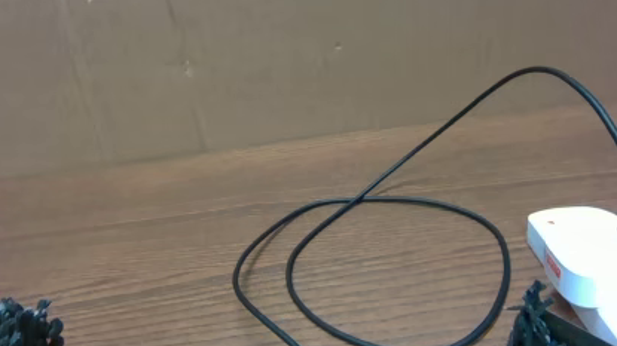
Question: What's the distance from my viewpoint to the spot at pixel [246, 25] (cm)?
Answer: 57.8 centimeters from the camera.

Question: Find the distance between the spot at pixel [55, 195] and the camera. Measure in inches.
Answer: Roughly 23.8 inches from the viewpoint.

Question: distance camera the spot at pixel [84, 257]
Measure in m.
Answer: The spot at pixel [84, 257] sits about 0.467 meters away.

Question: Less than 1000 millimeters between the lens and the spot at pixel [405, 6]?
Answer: Yes.

